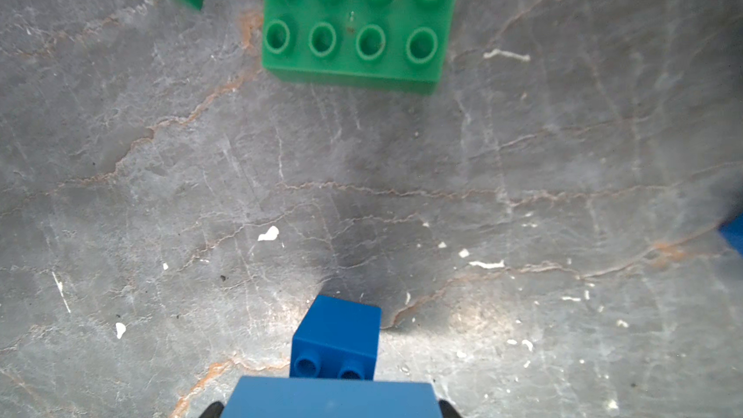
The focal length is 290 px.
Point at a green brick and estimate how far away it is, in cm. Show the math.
Pixel: (349, 35)
Edge pixels: (263, 33), (448, 39)
Apparent span = sqrt((448 - 263)**2 + (39 - 33)**2) = 185 px
True span ~ 6.1 cm
Depth = focal length * true span / apparent span = 290 * 6.1 / 185 = 9.6 cm
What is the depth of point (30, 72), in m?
0.151
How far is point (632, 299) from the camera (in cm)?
11.5
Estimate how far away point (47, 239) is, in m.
0.174
